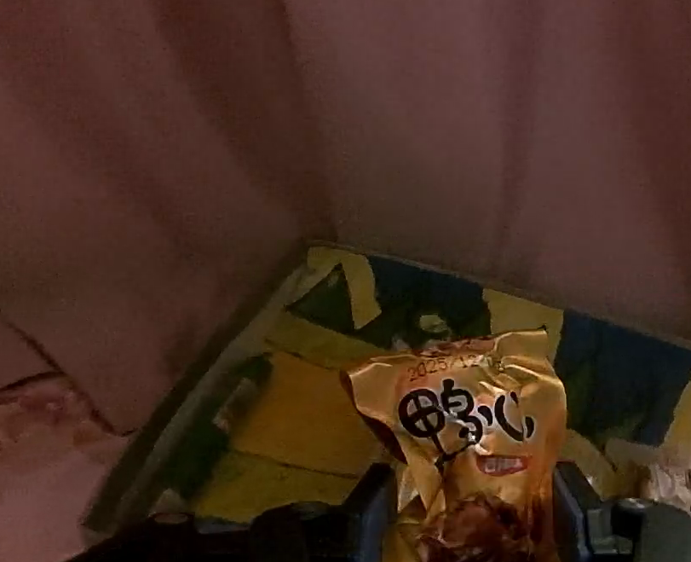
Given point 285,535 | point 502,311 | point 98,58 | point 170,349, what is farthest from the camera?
point 502,311

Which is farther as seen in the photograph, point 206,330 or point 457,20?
point 206,330

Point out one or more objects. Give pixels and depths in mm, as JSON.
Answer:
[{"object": "large pink curtain", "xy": [315, 58], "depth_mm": 315}, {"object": "gold foil snack bag", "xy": [468, 460], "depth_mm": 141}]

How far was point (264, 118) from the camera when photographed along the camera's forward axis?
361 millimetres

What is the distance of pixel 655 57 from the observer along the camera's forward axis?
307 mm

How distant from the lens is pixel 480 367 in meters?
0.158

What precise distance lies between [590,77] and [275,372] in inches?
9.79

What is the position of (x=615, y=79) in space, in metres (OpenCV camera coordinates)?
(0.152, -0.120, 0.329)

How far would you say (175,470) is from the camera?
275mm

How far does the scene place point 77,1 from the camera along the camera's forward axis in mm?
295

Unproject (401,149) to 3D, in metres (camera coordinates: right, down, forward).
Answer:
(0.031, -0.076, 0.361)

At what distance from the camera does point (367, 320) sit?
0.401 m

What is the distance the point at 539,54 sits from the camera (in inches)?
13.29

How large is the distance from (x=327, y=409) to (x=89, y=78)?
0.226m

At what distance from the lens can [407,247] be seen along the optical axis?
409mm

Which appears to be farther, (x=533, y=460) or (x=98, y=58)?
(x=98, y=58)

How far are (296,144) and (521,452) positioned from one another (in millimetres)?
267

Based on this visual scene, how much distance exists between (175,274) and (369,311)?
12.7 cm
